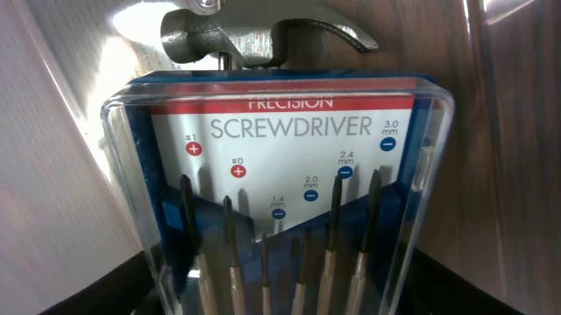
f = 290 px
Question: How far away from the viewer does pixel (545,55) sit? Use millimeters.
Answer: 90 millimeters.

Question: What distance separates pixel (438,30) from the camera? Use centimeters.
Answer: 9.3 centimeters.

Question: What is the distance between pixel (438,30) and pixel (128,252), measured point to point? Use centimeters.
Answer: 17.1 centimeters.

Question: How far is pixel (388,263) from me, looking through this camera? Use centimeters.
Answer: 7.6 centimeters.

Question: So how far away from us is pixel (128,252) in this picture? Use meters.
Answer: 0.150 meters.

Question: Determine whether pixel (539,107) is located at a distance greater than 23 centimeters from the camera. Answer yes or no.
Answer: No.

